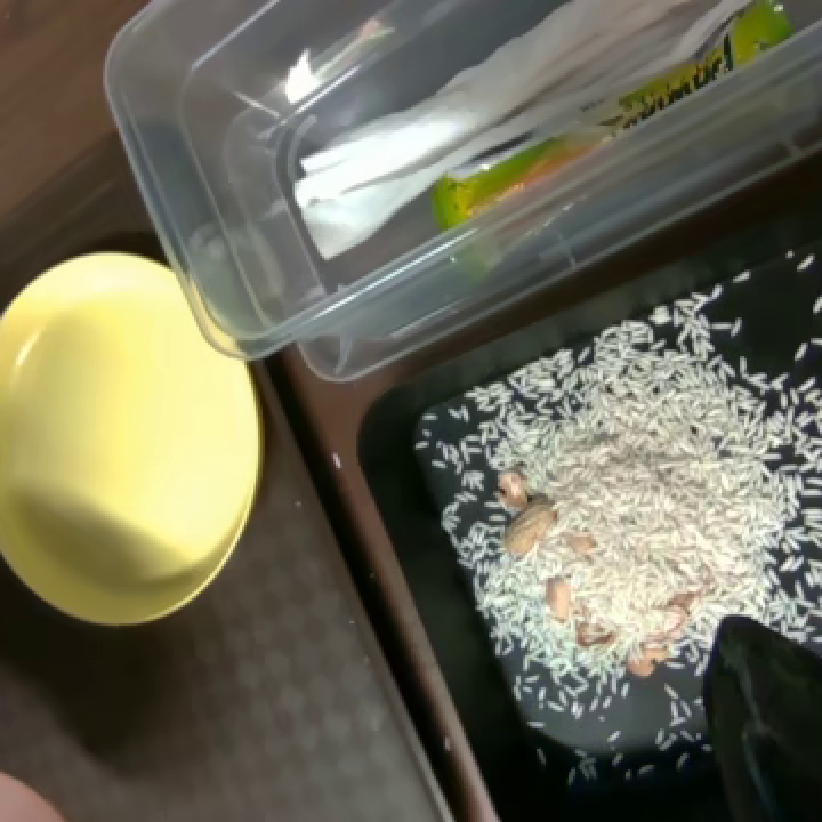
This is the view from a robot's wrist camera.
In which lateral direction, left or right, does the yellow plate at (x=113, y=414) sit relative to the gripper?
I'd say left.
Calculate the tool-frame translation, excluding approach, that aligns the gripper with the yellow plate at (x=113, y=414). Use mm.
Move 116 millimeters left and 92 millimeters down.
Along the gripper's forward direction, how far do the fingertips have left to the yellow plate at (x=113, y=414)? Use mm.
It's 277 millimeters.
